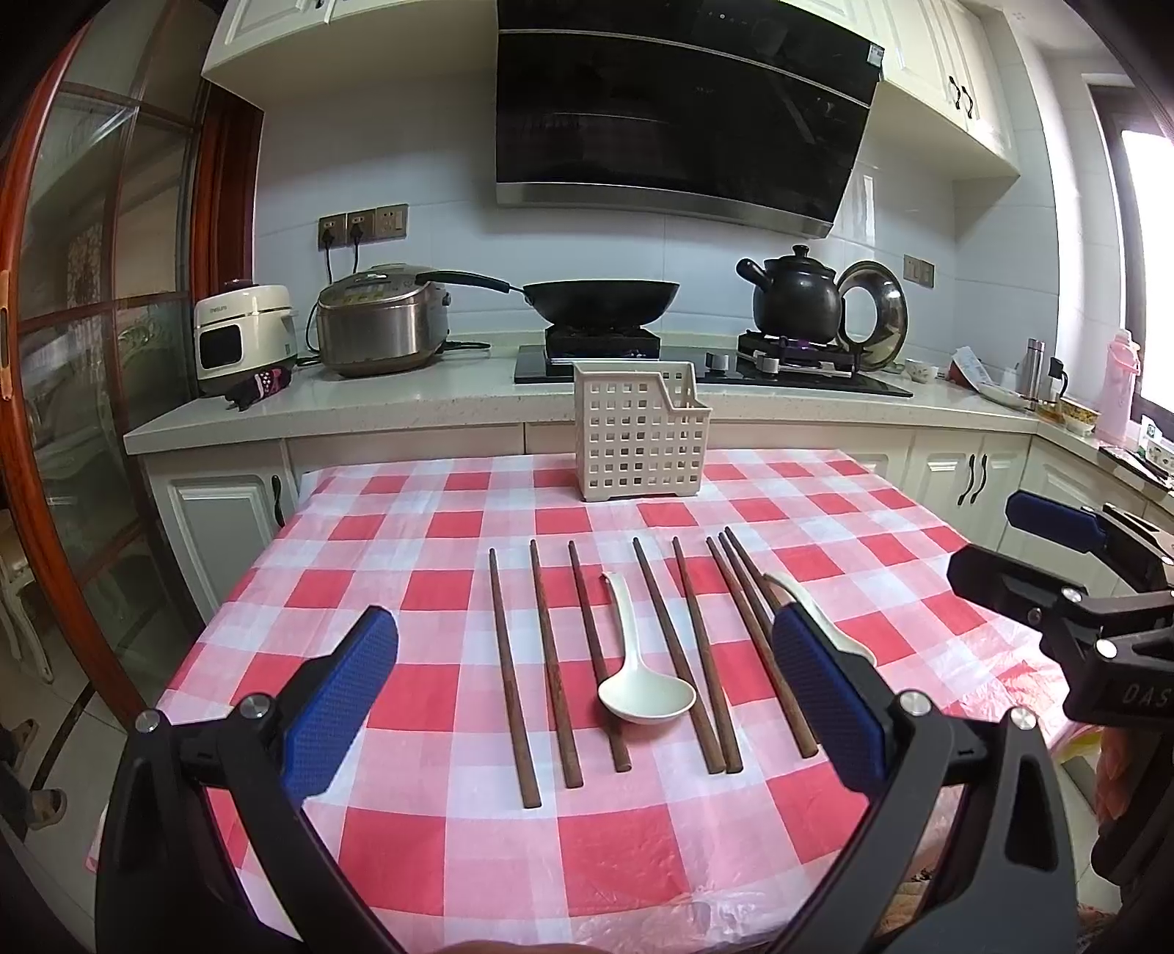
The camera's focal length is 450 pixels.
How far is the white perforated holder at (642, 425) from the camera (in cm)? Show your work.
True span ≈ 14.9 cm
Edge pixels: (576, 432), (708, 429)
Apparent span = √((708 - 576)² + (432 - 429)²) = 132 px
Depth = focal length · true span / apparent span = 450 · 14.9 / 132 = 50.8 cm
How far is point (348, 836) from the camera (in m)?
0.152
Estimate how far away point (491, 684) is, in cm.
26.7
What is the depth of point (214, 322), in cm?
66.6
